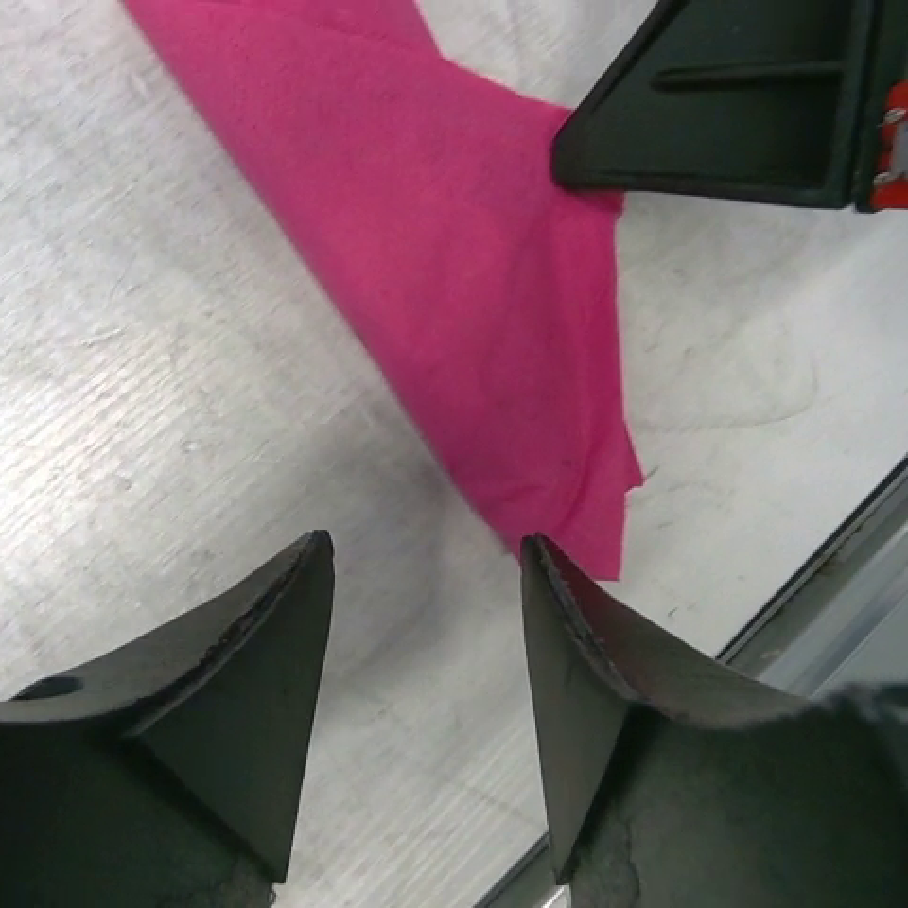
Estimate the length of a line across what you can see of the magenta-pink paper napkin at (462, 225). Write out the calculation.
True size ≈ 6.6 cm
Opposite edges: (342, 308), (547, 167)
Apparent size = sqrt((547 - 342)^2 + (308 - 167)^2) = 249 px
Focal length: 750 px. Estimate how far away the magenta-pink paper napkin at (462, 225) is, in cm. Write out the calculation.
Distance = focal length * true size / apparent size = 750 * 6.6 / 249 = 19.9 cm
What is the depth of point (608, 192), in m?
0.200
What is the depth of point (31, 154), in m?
0.171
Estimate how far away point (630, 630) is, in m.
0.094
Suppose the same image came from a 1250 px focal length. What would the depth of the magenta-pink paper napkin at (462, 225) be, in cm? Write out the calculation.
Distance = focal length * true size / apparent size = 1250 * 6.6 / 249 = 33.1 cm
